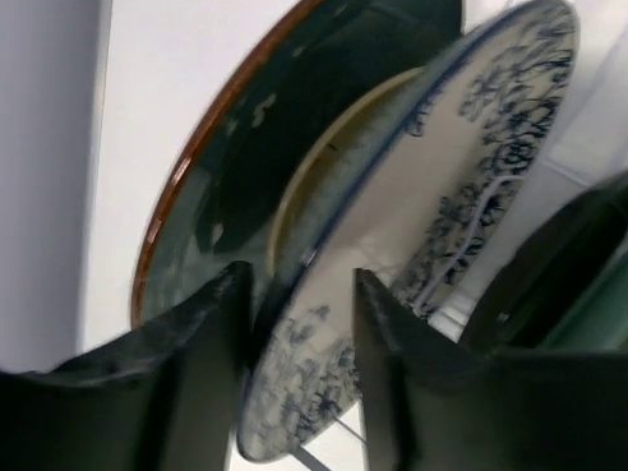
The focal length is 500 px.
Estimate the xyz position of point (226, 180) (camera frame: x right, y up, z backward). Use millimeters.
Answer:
(-31, 20, -180)

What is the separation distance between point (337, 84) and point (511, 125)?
0.106m

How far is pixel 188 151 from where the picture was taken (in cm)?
13.4

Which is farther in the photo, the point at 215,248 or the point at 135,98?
the point at 135,98

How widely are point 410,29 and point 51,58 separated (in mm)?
375

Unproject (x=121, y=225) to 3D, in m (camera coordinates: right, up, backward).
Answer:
(-0.171, 0.009, -0.447)

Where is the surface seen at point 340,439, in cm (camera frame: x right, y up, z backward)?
(2.0, -15.6, -38.8)

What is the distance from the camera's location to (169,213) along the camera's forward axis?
0.142 m

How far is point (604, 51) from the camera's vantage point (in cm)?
27.4

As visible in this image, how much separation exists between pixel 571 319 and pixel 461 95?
3.63 inches

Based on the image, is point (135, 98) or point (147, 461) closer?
point (147, 461)

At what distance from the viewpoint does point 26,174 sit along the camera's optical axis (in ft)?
1.467

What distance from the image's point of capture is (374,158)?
135 mm

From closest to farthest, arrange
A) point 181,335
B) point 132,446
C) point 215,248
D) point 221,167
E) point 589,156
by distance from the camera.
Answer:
point 132,446 → point 181,335 → point 221,167 → point 215,248 → point 589,156

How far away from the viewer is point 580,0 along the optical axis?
0.275 m

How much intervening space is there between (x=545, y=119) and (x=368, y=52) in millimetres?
121

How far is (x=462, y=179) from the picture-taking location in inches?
9.62

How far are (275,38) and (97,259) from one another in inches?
15.32

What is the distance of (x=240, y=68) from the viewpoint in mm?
132

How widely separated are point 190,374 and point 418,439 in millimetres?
44

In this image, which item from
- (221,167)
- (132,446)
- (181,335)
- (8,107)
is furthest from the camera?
(8,107)

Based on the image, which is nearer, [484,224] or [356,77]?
[356,77]

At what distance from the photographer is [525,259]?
0.185m
